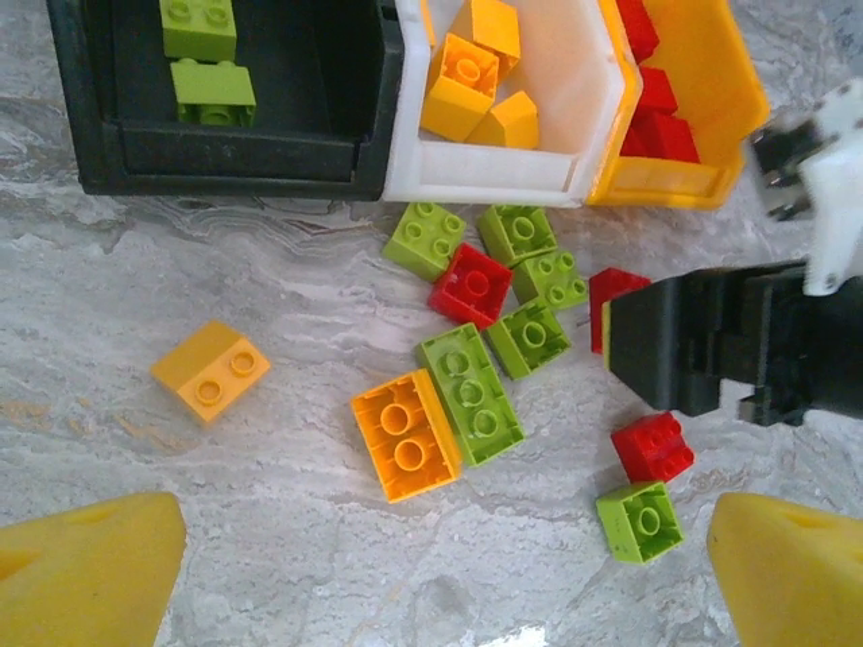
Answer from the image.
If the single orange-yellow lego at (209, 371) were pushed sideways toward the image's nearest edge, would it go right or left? Left
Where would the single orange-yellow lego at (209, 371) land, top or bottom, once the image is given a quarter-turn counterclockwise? Bottom
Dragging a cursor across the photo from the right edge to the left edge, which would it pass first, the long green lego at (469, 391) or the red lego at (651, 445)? The red lego
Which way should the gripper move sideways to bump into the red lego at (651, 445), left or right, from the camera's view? Right
